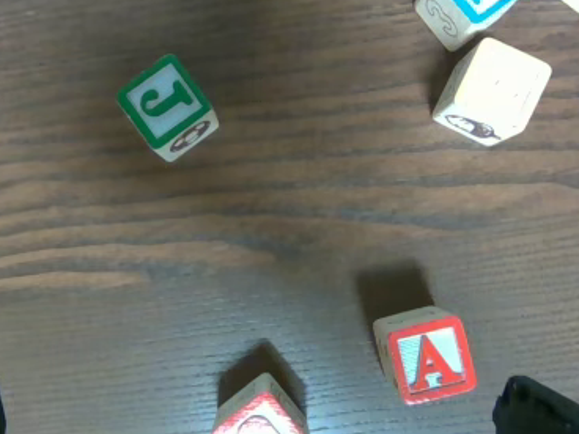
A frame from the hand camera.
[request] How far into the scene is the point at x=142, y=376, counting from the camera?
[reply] 227 mm.
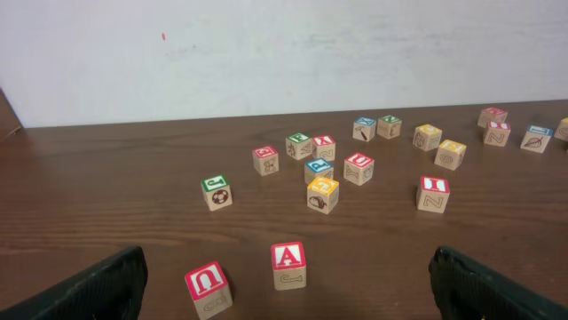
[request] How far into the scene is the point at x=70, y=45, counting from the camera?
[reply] 540 mm.
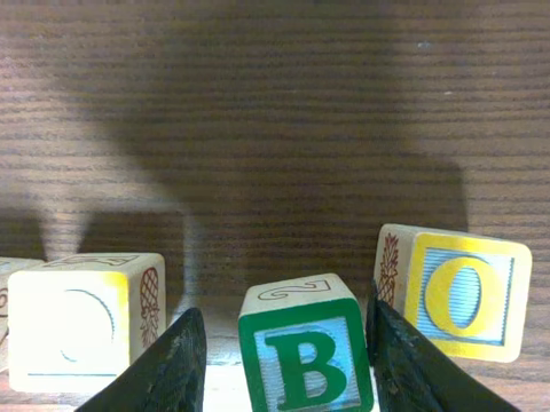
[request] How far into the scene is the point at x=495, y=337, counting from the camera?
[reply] 90 mm.
